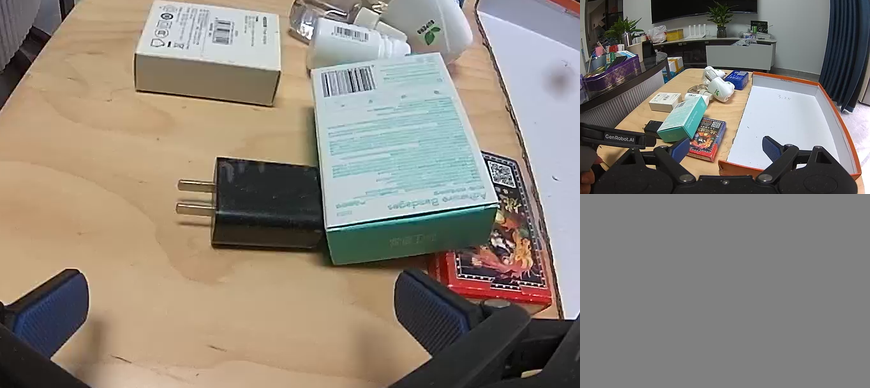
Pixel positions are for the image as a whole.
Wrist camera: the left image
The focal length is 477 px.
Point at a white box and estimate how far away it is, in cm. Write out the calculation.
Position in the image: (210, 52)
Opposite edges: (137, 44), (282, 61)
Span in the image = sqrt((282 - 137)**2 + (61 - 44)**2) = 146 px
True span ~ 7.5 cm
Depth = focal length * true span / span in the image = 477 * 7.5 / 146 = 24.5 cm
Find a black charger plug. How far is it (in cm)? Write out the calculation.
Position in the image: (264, 203)
Opposite edges: (249, 246), (251, 159)
Span in the image = sqrt((251 - 249)**2 + (246 - 159)**2) = 87 px
True span ~ 3.6 cm
Depth = focal length * true span / span in the image = 477 * 3.6 / 87 = 19.7 cm
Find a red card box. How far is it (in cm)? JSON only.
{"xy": [499, 247], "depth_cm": 19.3}
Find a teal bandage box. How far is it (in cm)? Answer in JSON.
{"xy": [398, 156], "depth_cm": 19.0}
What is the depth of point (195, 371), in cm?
16.1
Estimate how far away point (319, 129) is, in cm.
21.1
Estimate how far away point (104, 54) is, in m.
0.269
